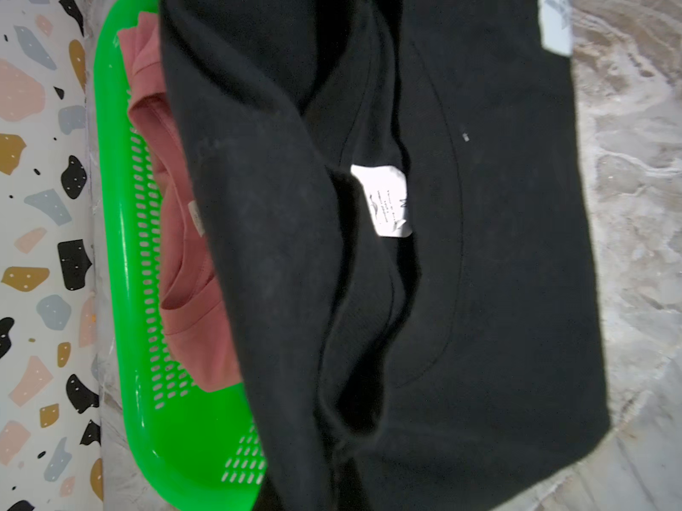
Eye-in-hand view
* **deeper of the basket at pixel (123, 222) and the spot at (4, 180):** The spot at (4, 180)
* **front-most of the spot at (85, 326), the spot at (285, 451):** The spot at (285, 451)
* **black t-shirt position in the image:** (442, 265)
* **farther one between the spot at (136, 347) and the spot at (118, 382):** The spot at (118, 382)
